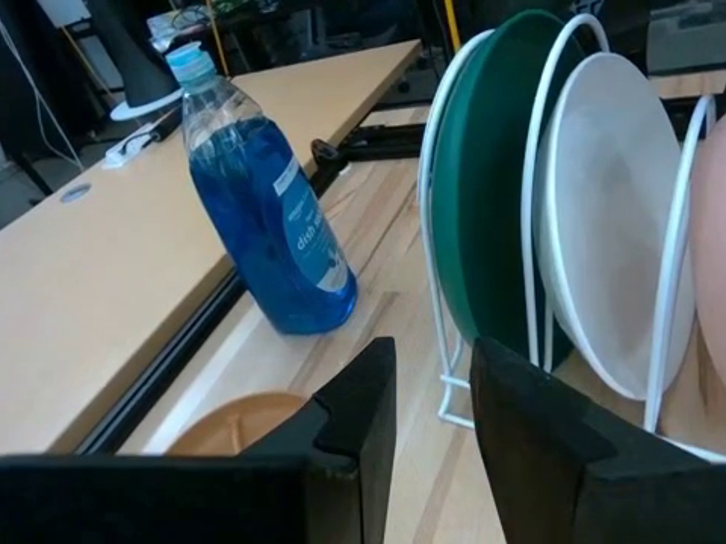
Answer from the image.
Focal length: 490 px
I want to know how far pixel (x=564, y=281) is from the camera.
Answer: roughly 260 millimeters
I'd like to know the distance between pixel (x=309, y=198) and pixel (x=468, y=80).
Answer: roughly 225 millimeters
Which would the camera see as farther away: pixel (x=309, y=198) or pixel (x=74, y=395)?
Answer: pixel (x=74, y=395)
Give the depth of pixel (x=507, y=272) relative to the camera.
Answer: roughly 284 millimeters
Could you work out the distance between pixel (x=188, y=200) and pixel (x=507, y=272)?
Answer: roughly 749 millimeters
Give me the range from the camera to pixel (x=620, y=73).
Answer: roughly 315 millimeters
